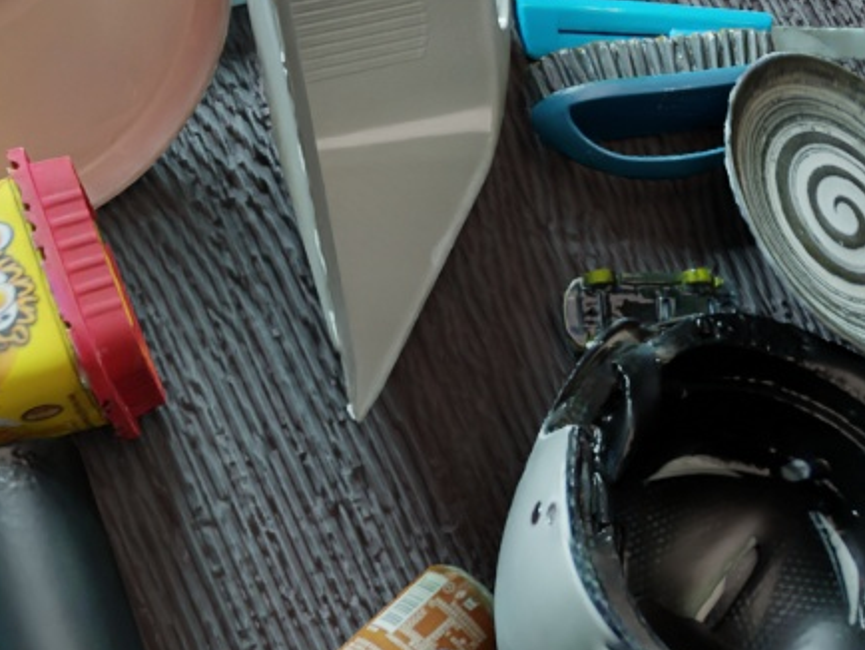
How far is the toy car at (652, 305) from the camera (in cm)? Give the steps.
Edge pixels: (563, 329), (724, 281)
True size across the line of sight ≈ 8.3 cm
Size in pixels = √((724 − 563)² + (329 − 281)²) = 168 px
Focal length ≈ 1830 px
Depth = focal length × true size ÷ size in pixels = 1830 × 8.3 ÷ 168 = 90.4 cm
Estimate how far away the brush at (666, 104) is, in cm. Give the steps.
Edge pixels: (531, 72), (773, 50)
True size across the line of sight ≈ 12.4 cm
Size in pixels = √((773 − 531)² + (72 − 50)²) = 243 px
Depth = focal length × true size ÷ size in pixels = 1830 × 12.4 ÷ 243 = 93.4 cm
